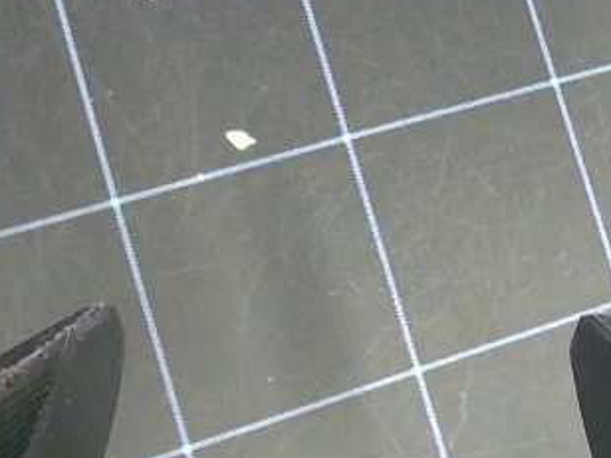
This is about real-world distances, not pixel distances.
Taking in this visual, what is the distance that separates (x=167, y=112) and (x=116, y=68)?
2.9cm

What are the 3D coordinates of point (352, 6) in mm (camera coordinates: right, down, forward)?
(22, -101, 355)

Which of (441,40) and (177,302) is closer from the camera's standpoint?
(177,302)

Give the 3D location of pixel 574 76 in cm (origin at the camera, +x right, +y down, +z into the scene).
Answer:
(12.8, -7.3, 36.1)

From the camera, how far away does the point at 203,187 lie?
0.341 metres

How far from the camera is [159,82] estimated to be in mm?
344

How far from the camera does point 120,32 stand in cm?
34.4

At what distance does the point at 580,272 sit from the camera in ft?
1.155

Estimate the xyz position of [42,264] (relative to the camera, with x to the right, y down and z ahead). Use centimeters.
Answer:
(-10.9, 1.5, 33.2)

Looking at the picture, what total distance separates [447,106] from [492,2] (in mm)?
55

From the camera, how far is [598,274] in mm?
353

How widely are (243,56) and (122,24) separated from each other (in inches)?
2.10

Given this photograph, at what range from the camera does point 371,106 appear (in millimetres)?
351

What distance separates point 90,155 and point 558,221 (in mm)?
210

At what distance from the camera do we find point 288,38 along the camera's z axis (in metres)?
0.351

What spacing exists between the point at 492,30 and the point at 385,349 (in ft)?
0.513

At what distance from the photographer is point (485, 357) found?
1.129 feet

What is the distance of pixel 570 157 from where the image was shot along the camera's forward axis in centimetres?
35.7

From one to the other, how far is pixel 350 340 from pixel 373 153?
0.274ft
